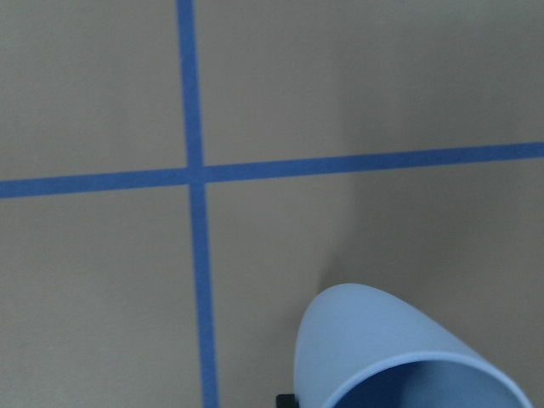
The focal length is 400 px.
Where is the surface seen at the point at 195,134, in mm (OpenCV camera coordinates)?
(-45, -42, 234)

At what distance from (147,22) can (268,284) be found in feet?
0.557

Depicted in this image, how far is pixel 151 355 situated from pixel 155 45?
0.604 ft

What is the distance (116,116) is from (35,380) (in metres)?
0.163

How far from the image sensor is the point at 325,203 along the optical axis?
0.797ft

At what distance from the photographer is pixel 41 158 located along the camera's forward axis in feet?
0.746

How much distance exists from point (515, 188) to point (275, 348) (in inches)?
7.20

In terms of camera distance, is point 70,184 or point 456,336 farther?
point 456,336

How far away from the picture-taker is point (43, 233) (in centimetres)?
23.0

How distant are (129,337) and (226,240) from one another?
8.1 centimetres

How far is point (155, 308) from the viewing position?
0.778 ft

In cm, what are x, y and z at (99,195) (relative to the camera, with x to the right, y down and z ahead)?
(-10.1, -0.7, 23.1)

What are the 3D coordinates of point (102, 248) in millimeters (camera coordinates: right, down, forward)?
(-100, 25, 233)

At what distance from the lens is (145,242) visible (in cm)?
23.5

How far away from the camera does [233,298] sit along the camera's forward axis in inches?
9.48

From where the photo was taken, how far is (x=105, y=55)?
0.228 m

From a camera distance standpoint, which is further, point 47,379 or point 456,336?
point 456,336

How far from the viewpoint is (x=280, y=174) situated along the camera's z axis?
24.0 centimetres

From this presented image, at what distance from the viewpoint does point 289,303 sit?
0.244 meters
